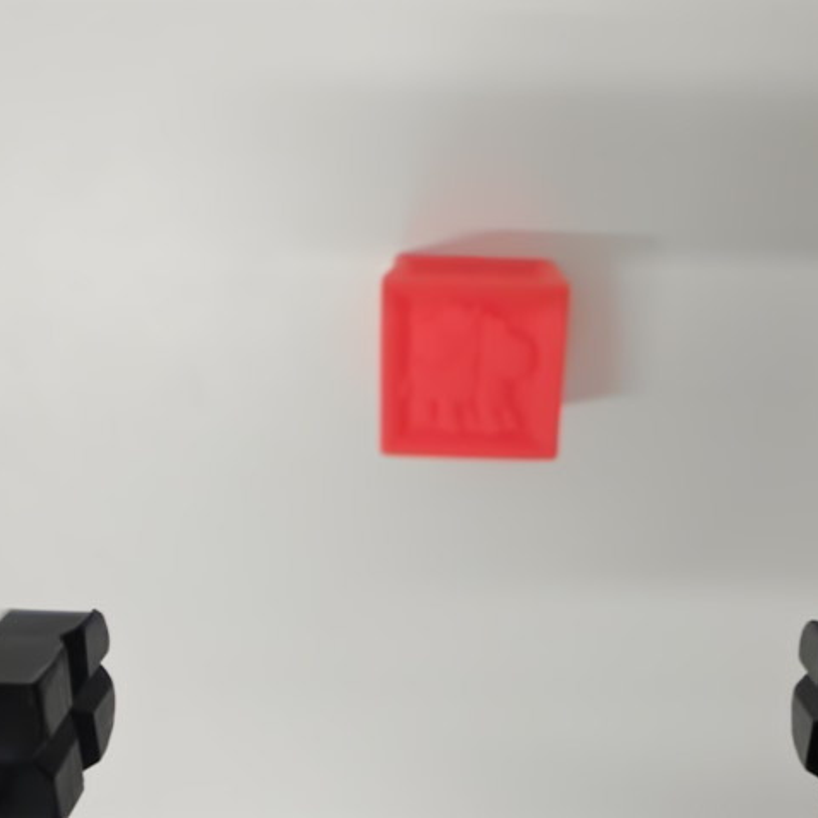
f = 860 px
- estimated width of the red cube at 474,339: 5 cm.
